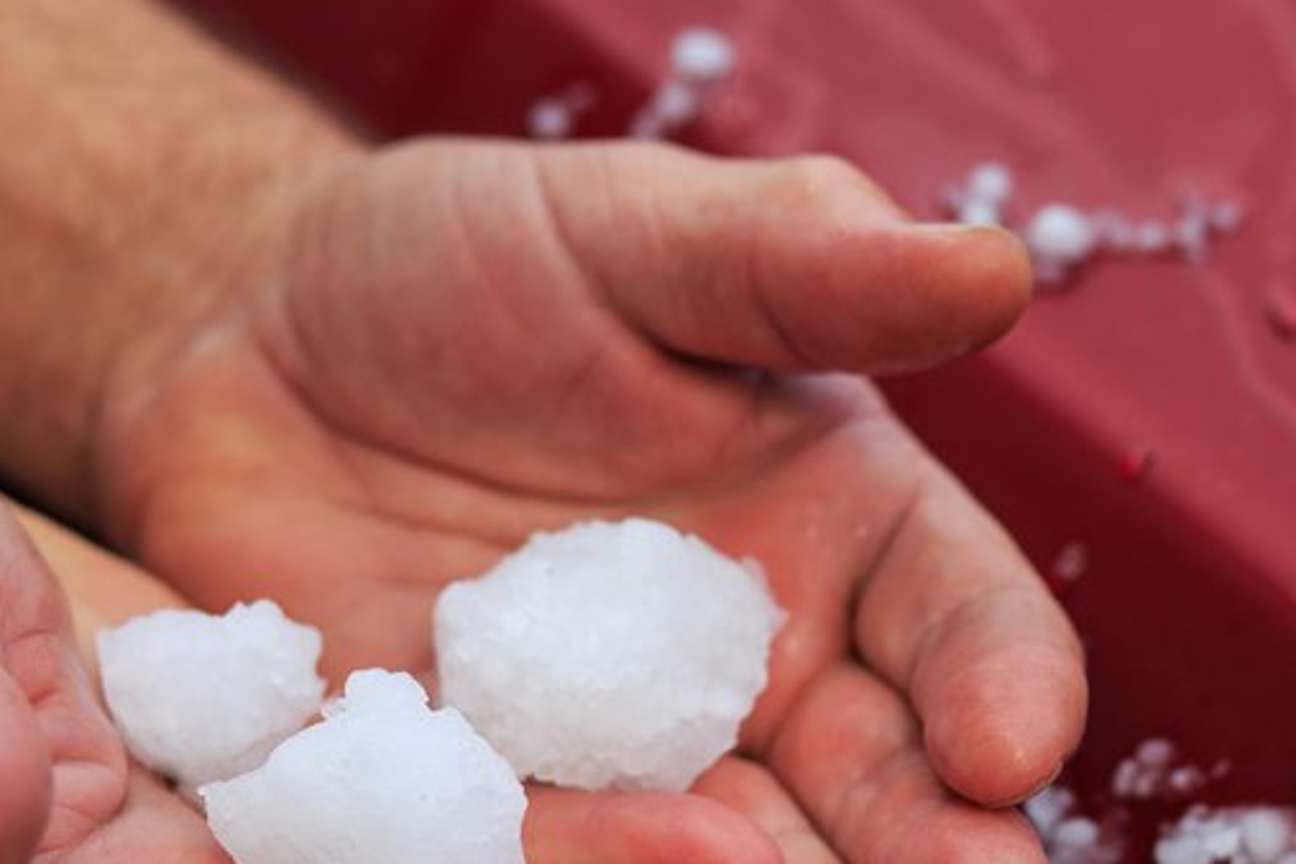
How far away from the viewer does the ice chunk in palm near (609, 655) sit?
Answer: 45.6 centimetres
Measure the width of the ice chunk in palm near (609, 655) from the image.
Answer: 5.1 centimetres
